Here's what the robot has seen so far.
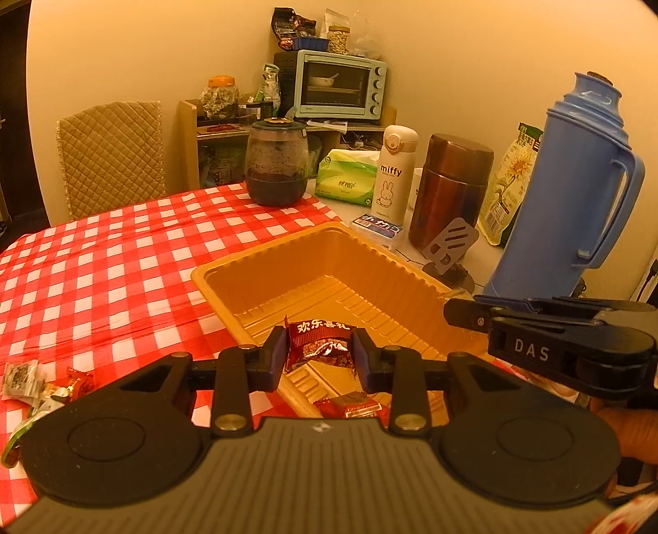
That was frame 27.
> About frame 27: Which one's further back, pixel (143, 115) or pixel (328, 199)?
Pixel (143, 115)
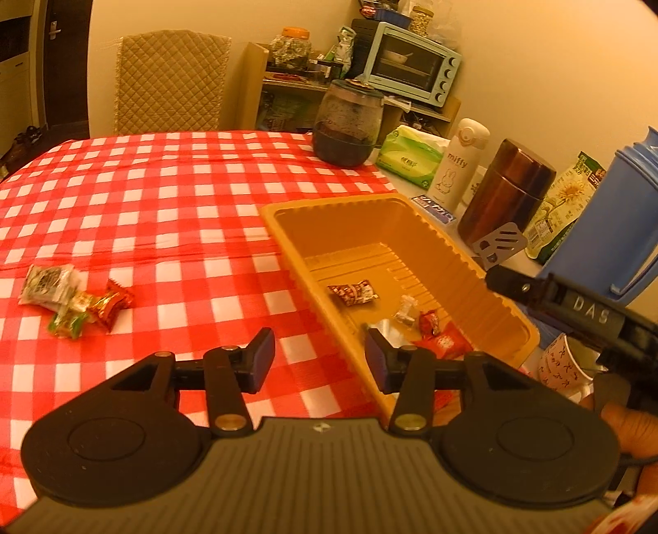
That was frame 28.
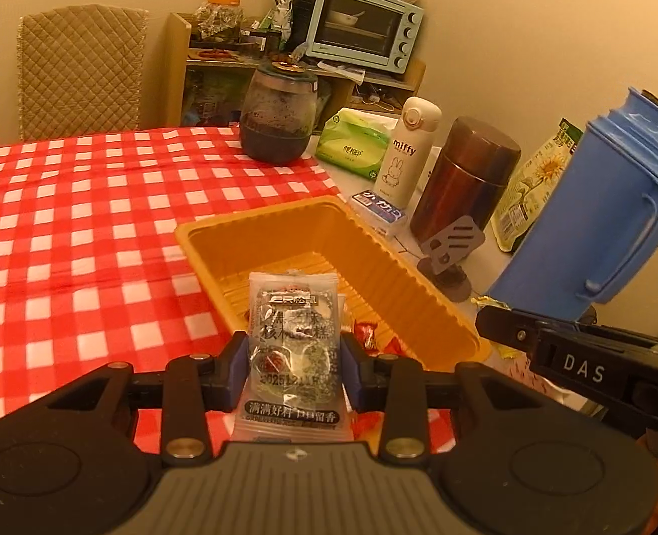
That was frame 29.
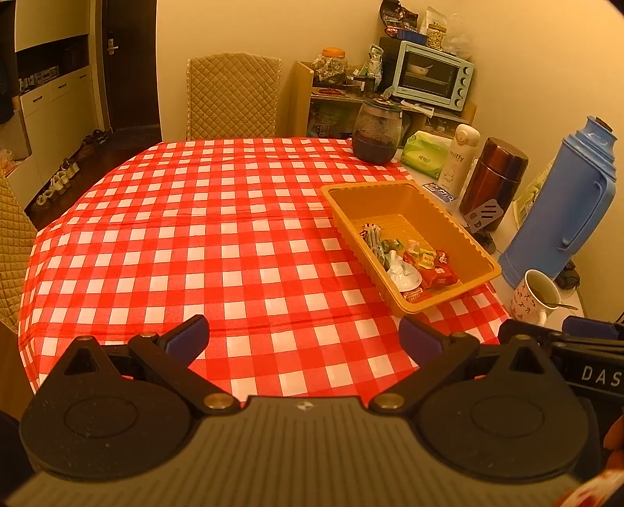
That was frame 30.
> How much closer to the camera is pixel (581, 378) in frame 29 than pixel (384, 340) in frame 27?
21.7 centimetres
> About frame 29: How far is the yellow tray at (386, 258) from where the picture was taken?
41.7 centimetres
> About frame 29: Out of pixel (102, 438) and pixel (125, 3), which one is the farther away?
Pixel (125, 3)
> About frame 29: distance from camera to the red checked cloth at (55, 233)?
36.9 centimetres
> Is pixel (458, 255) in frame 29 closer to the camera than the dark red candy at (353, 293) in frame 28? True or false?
False
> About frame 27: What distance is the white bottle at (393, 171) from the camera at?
51.3 centimetres
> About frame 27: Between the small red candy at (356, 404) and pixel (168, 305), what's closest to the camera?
The small red candy at (356, 404)
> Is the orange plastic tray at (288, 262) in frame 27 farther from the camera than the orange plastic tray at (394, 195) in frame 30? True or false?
False
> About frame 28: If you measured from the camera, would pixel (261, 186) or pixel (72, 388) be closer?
Pixel (72, 388)
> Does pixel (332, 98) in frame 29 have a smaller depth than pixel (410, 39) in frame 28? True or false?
False
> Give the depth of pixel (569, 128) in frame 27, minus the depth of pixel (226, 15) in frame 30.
-83.3 centimetres
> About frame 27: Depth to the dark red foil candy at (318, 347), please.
14.3 centimetres
